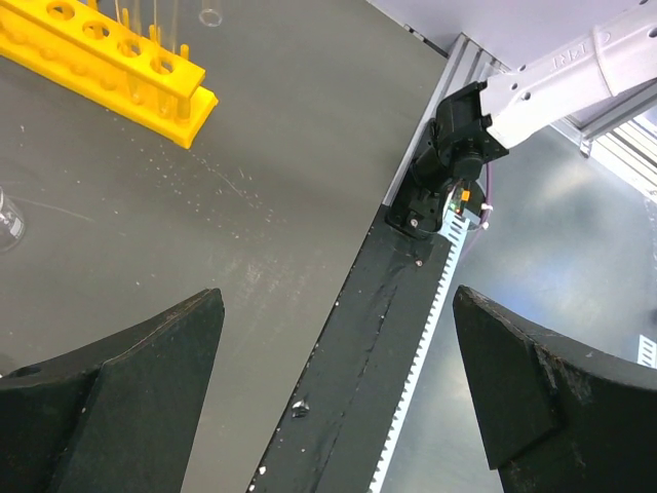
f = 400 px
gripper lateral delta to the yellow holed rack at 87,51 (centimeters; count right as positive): -24.5
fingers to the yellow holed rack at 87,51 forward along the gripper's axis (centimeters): 31.3
